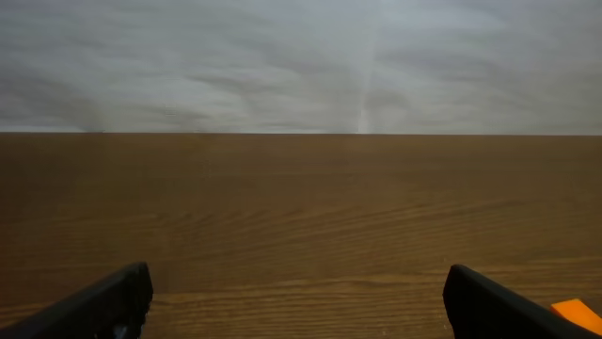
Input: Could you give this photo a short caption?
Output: Gripper over a nearly bare wooden table
Input: lateral offset of the orange scrap @ [575, 312] from the gripper fingers? Report lengths in cm. Leave out the unit. Count right as positive.
Output: 26.8
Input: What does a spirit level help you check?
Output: Whether a surface is level or upright
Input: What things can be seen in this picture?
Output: There are two dark gripper fingers, a wooden surface, a pale sheet-like backdrop and part of an orange object.
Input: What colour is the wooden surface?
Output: Brown
